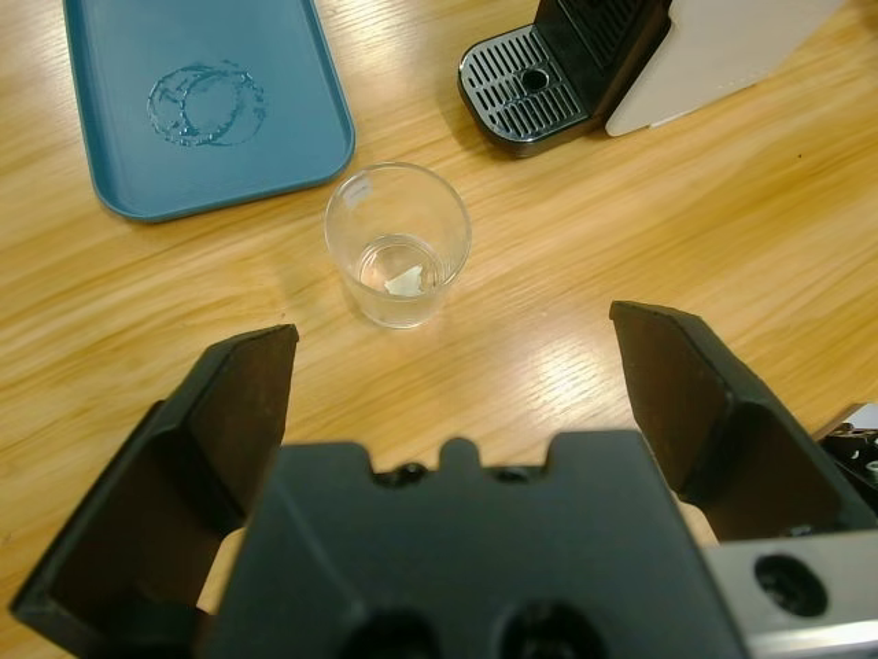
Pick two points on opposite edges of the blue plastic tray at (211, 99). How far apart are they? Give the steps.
Real size ≈ 17.1 cm
Edges: (81, 115), (335, 74)
Size in pixels = √((335 - 81)² + (115 - 74)²) = 257 px
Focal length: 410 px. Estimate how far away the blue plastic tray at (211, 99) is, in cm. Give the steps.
Depth = focal length × real size / size in pixels = 410 × 17.1 / 257 = 27.3 cm
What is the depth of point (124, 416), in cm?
24.6
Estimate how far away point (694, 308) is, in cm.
30.6
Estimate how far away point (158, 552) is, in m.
0.07
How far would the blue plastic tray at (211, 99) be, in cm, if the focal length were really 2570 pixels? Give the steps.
Depth = focal length × real size / size in pixels = 2570 × 17.1 / 257 = 171.0 cm
